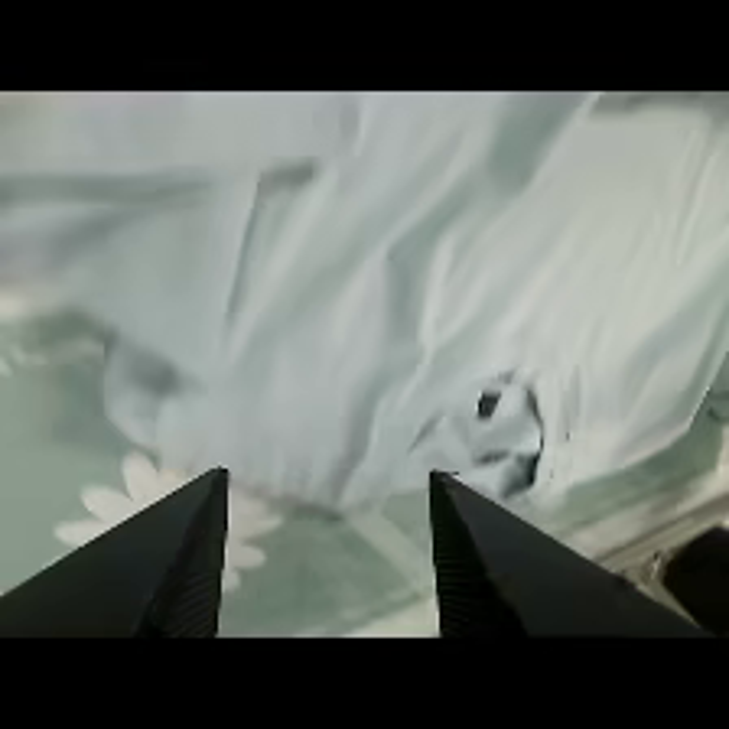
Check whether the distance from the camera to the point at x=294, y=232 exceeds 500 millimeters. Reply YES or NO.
NO.
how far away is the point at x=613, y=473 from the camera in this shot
603 millimeters.
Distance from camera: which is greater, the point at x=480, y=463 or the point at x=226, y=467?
The point at x=480, y=463.
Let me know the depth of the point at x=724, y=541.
729 millimeters.
